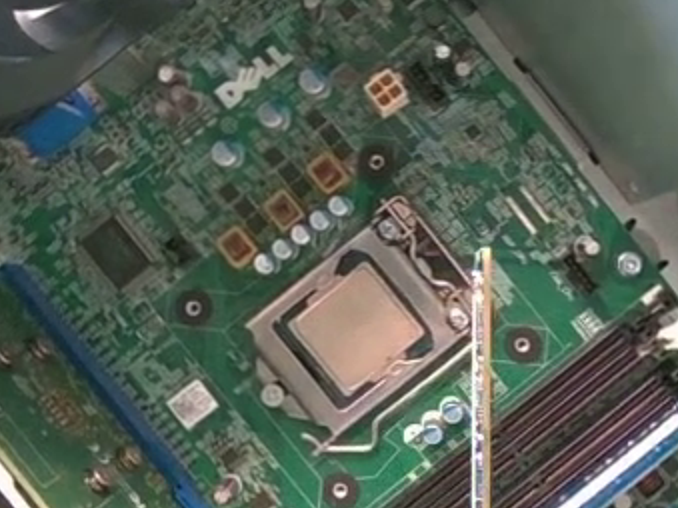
1. Is the silver processor at pixel x=359, y=325 more than 60 centimeters from where the picture was taken? Write 1 for yes and 0 for no.
0
2. If I'm looking through this camera, how far away is pixel x=647, y=337? Use centimetres.
23.4
3. Compute the depth of pixel x=27, y=247 in camera coordinates. Use centimetres.
26.8
4. how far away is the silver processor at pixel x=359, y=325 from pixel x=27, y=247
Use centimetres.
11.0
5. Give the 3D distance separating pixel x=647, y=337 and pixel x=383, y=111. Use centimetres.
10.8
6. Depth estimate for pixel x=659, y=213, please. Use centimetres.
25.9
